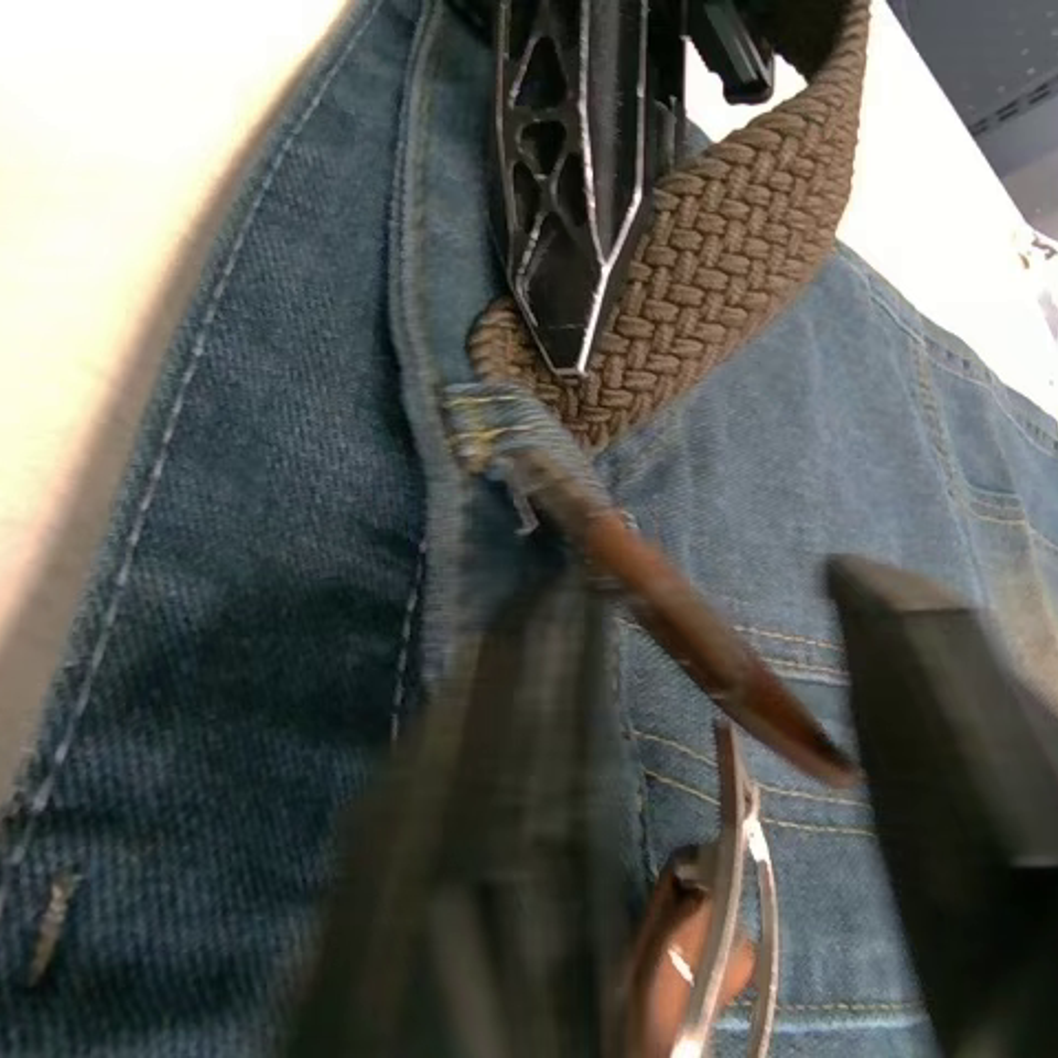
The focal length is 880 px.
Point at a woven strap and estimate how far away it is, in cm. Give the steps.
Position in the image: (739, 232)
Edges: (662, 178), (791, 299)
Span in pixels = sqrt((791 - 662)^2 + (299 - 178)^2) = 177 px
Actual span: about 3.0 cm
Depth = focal length * actual span / span in pixels = 880 * 3.0 / 177 = 14.9 cm
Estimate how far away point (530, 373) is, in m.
0.136
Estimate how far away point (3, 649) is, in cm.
9.1
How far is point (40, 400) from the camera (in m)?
0.101
